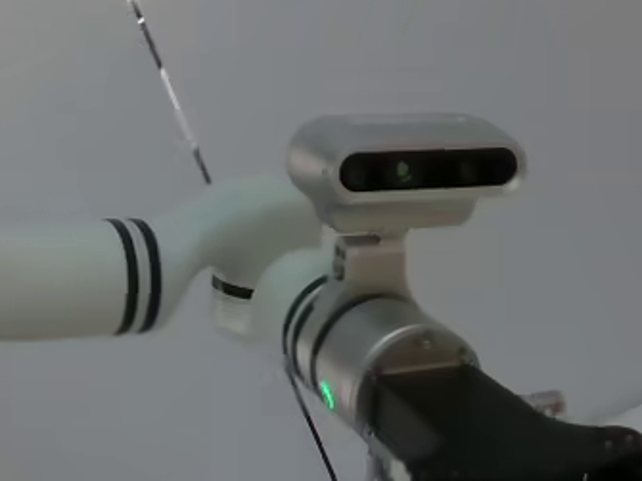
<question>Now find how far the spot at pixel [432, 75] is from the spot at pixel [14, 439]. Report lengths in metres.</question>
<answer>0.431 m</answer>
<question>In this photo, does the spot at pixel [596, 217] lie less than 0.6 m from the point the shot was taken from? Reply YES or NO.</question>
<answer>NO</answer>
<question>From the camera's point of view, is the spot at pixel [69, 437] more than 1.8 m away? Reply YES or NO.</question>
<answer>NO</answer>
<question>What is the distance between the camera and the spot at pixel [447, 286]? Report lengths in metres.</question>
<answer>0.945 m</answer>
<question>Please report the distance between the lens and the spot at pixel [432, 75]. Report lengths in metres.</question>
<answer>0.931 m</answer>
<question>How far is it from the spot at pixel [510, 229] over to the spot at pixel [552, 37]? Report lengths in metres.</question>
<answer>0.160 m</answer>
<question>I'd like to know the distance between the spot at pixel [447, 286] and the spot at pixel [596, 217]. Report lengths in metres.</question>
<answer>0.139 m</answer>
